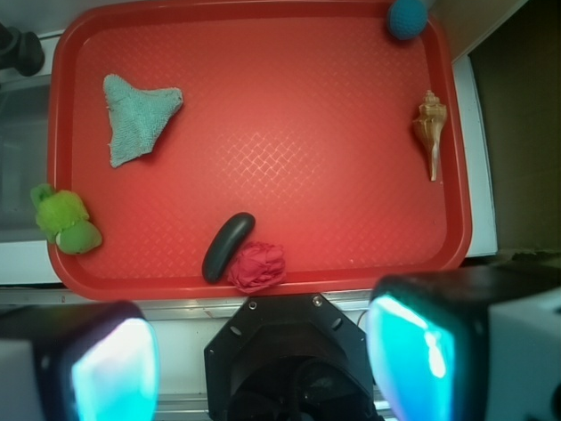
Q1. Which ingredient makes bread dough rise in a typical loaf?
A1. Yeast

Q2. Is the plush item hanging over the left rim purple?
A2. No, the plush item at the left rim is green.

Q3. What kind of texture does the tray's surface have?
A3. It has a raised, crisscross diamond-like texture.

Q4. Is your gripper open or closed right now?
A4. My gripper is open, with its two fingers spread apart.

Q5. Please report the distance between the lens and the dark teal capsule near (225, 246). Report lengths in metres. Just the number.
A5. 0.271

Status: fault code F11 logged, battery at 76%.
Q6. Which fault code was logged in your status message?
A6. The logged fault code is F11.

